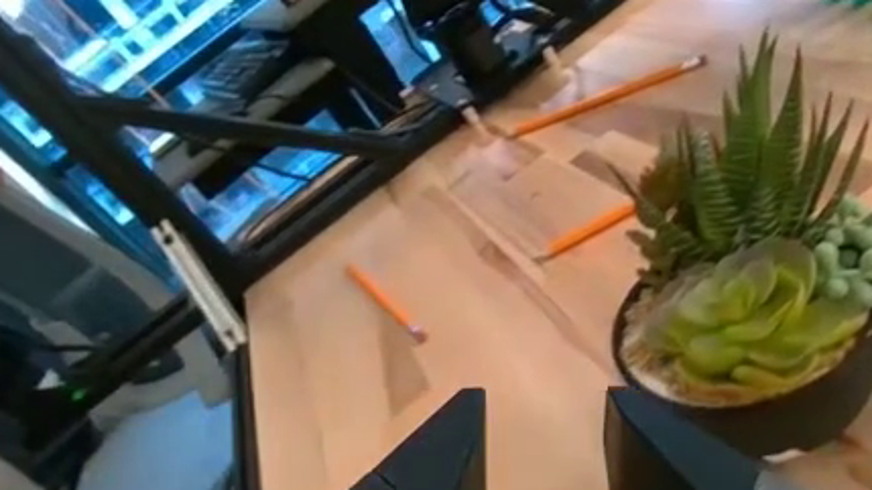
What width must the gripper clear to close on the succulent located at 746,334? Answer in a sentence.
For the succulent located at 746,334, the width is 61 millimetres.
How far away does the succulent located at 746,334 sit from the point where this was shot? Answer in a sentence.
The z-distance from the camera to the succulent located at 746,334 is 217 millimetres.
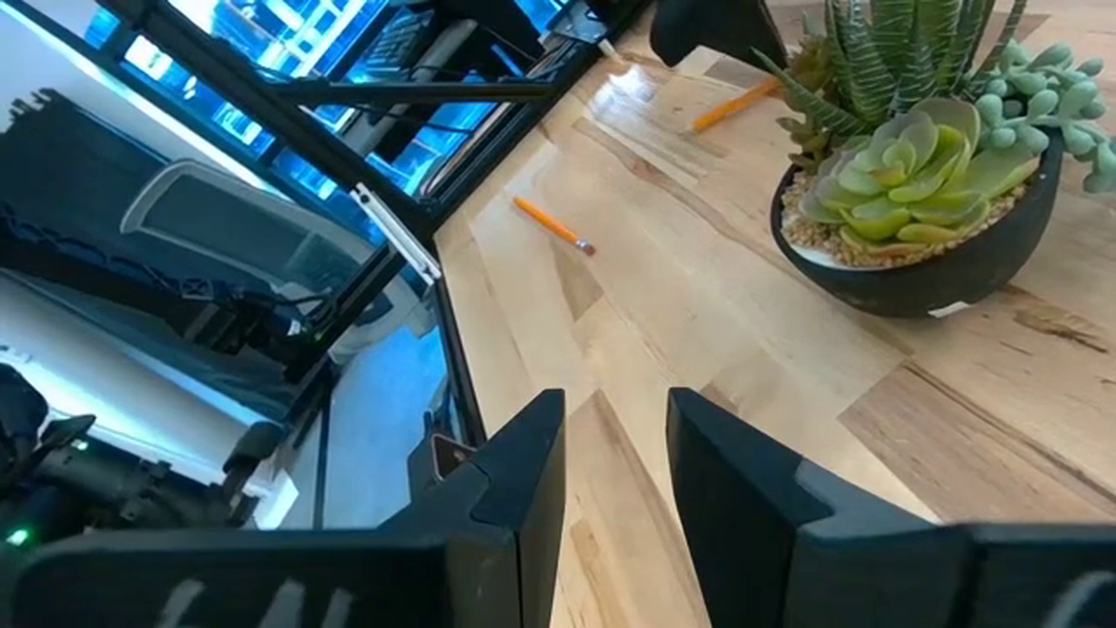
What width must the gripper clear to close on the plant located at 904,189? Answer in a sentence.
For the plant located at 904,189, the width is 60 millimetres.
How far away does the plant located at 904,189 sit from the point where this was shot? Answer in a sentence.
The z-distance from the camera to the plant located at 904,189 is 194 millimetres.
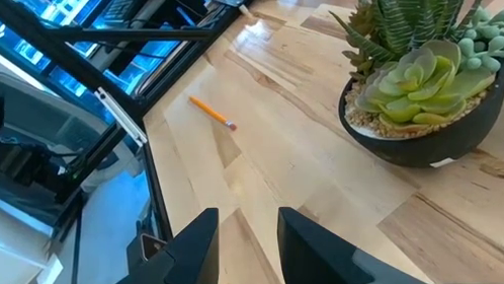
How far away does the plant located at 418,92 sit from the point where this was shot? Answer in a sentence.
The z-distance from the camera to the plant located at 418,92 is 194 millimetres.
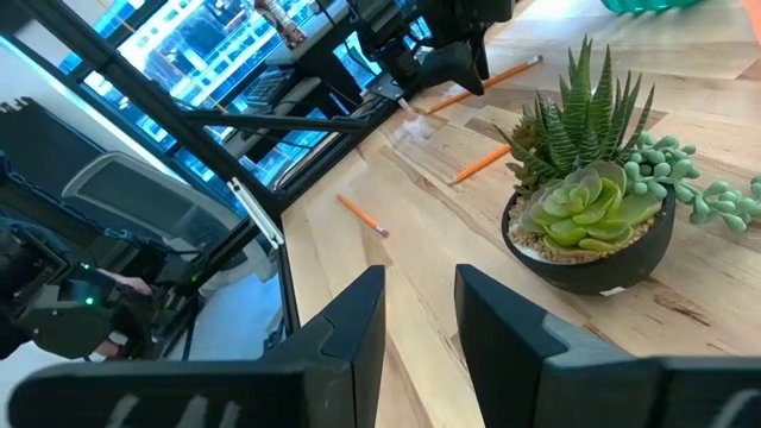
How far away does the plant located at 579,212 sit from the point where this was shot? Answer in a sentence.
The z-distance from the camera to the plant located at 579,212 is 218 millimetres.
